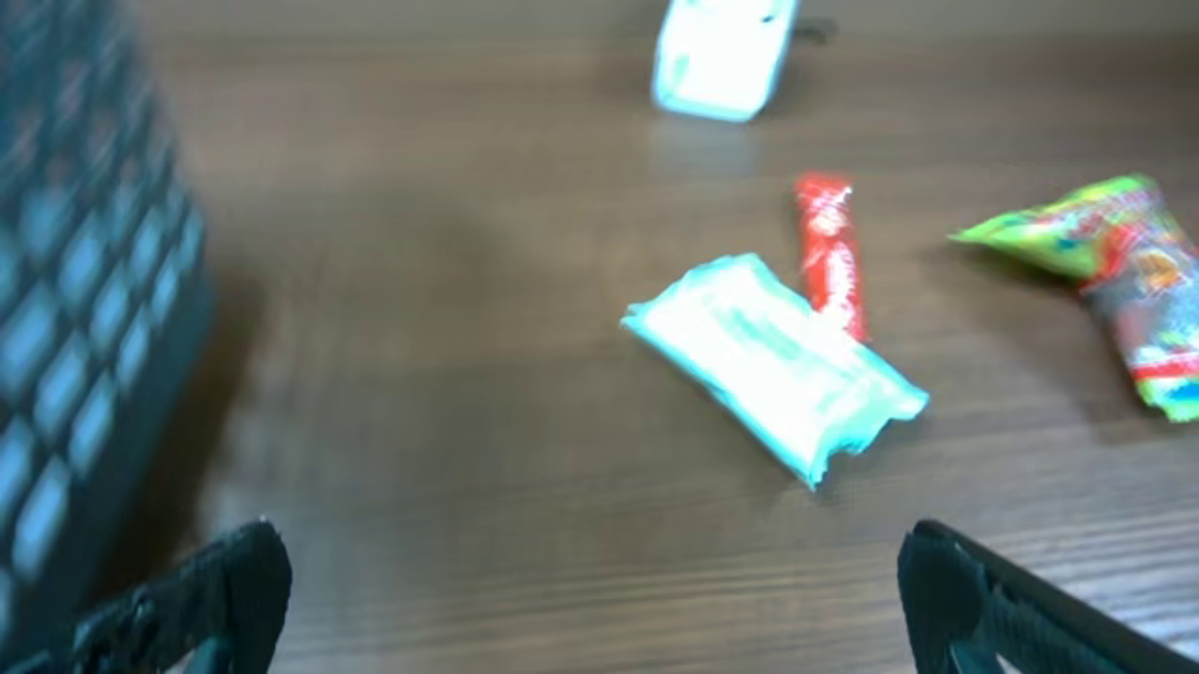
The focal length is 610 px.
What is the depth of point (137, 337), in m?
0.248
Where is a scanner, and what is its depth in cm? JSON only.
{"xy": [722, 53], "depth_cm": 46.8}
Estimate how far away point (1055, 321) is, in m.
0.342
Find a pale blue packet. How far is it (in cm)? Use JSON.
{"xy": [774, 366], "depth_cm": 28.0}
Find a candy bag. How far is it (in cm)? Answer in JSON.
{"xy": [1096, 236], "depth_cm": 34.4}
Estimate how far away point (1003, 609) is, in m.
0.072
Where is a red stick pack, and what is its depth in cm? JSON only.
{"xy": [828, 253], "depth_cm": 35.8}
